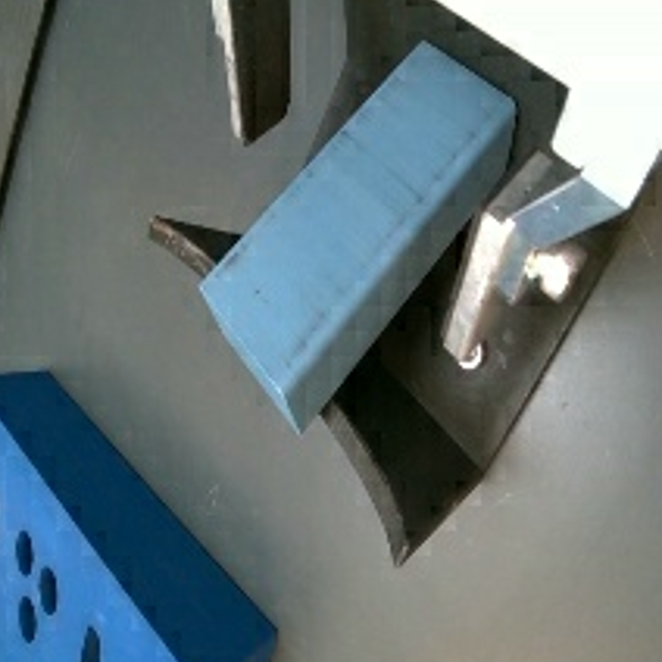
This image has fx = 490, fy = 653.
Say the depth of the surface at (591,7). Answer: 6.6 cm.
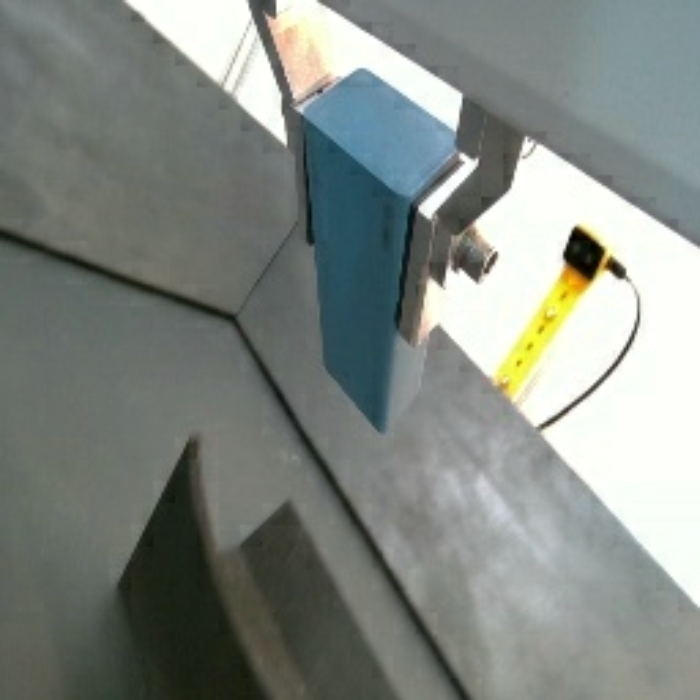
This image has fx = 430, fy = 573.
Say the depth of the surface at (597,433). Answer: 48.8 cm.
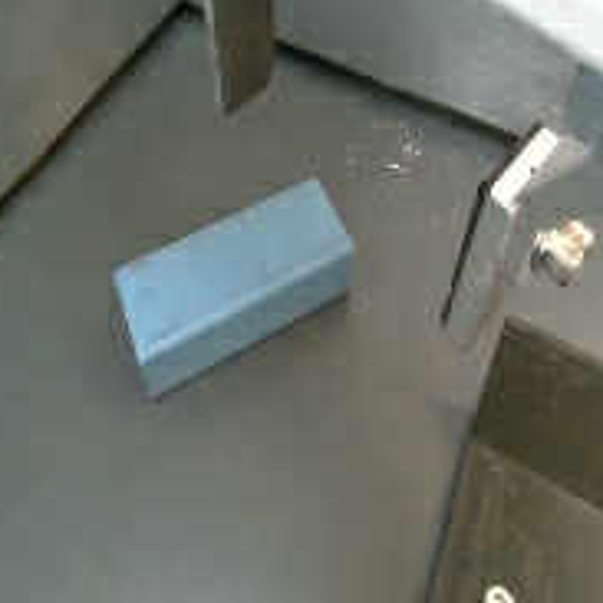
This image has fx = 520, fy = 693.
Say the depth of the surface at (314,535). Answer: 20.0 cm.
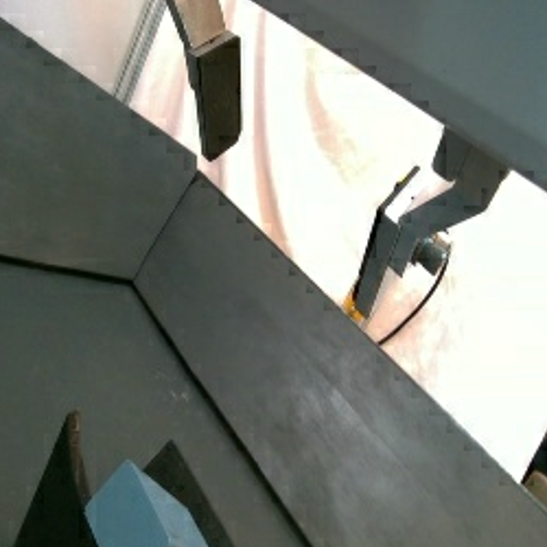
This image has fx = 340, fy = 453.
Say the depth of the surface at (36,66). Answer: 40.4 cm.
